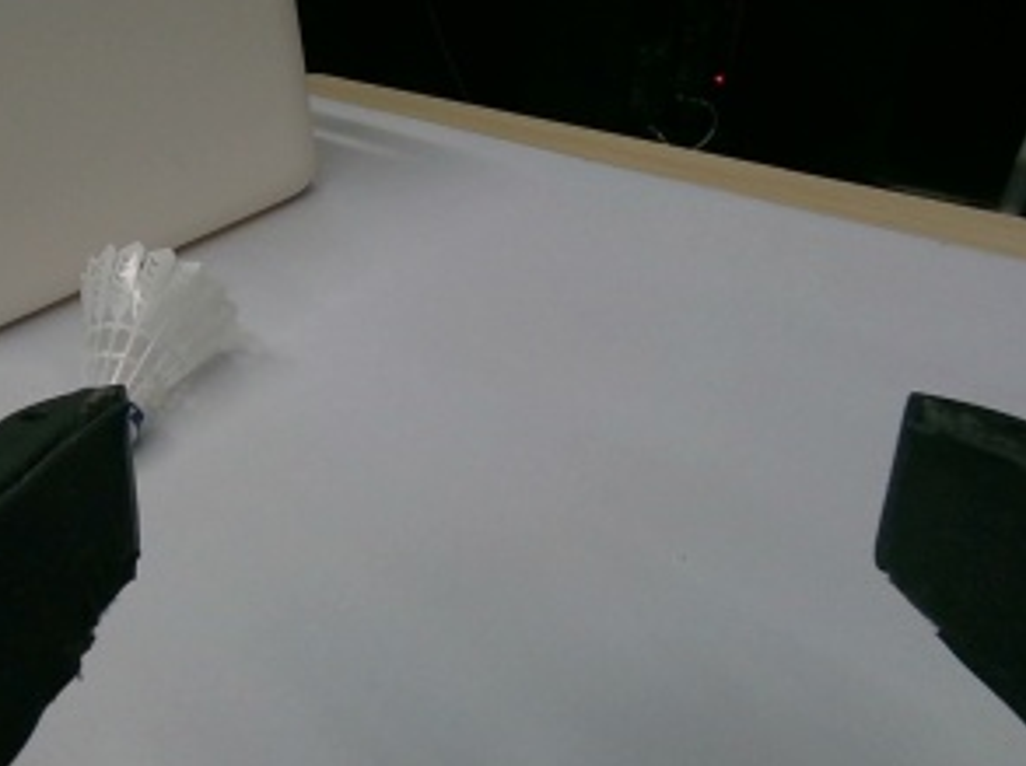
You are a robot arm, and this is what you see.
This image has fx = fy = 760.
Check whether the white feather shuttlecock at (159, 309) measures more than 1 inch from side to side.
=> yes
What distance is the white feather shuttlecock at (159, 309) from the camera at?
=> 0.287 metres
